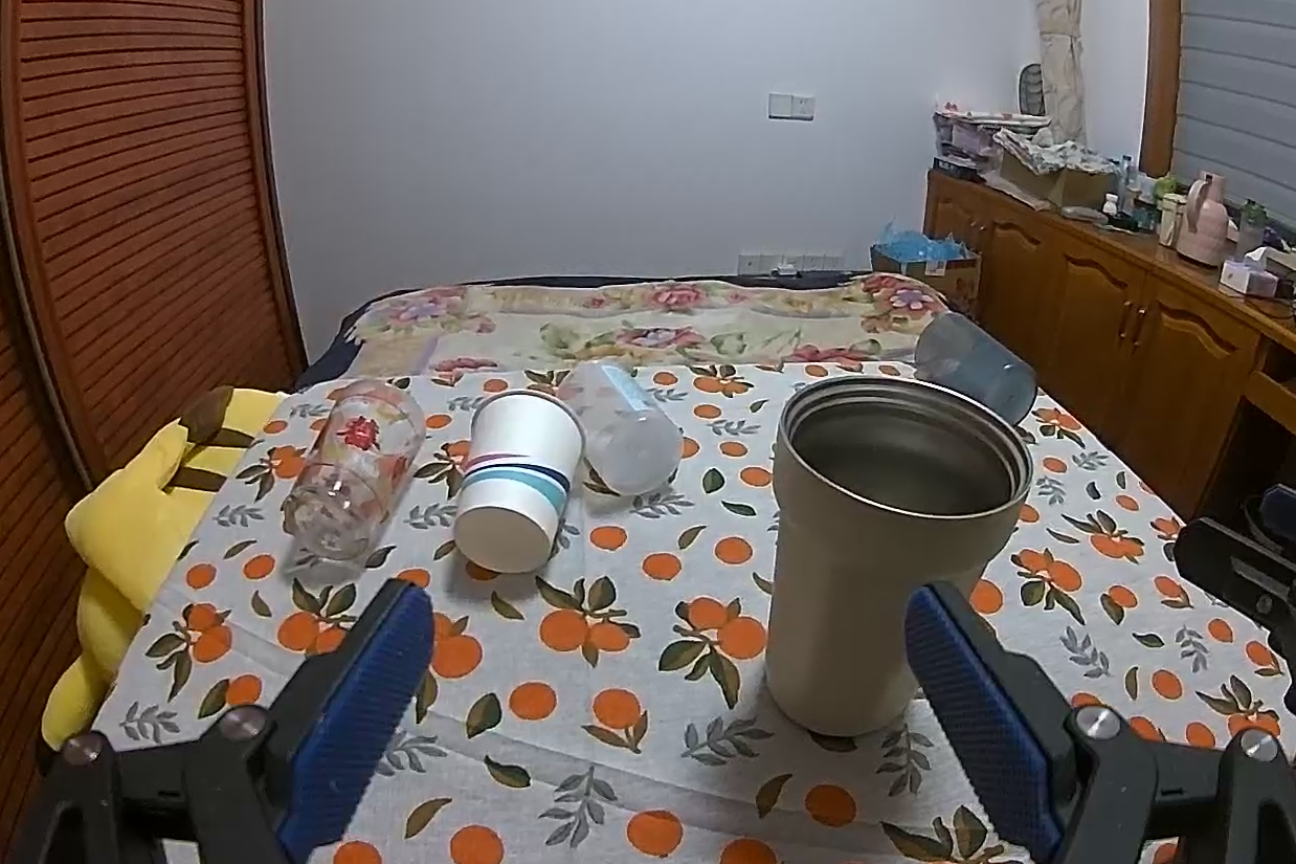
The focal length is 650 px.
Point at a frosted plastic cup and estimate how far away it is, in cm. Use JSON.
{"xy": [626, 425], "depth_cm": 37.3}
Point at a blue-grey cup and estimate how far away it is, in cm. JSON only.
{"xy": [976, 364], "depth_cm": 46.3}
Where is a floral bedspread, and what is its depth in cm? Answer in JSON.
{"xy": [637, 334], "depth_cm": 129.4}
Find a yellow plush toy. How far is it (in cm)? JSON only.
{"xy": [146, 511], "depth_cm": 42.9}
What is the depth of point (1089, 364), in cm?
151.0
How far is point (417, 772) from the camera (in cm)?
21.8
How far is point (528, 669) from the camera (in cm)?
27.3
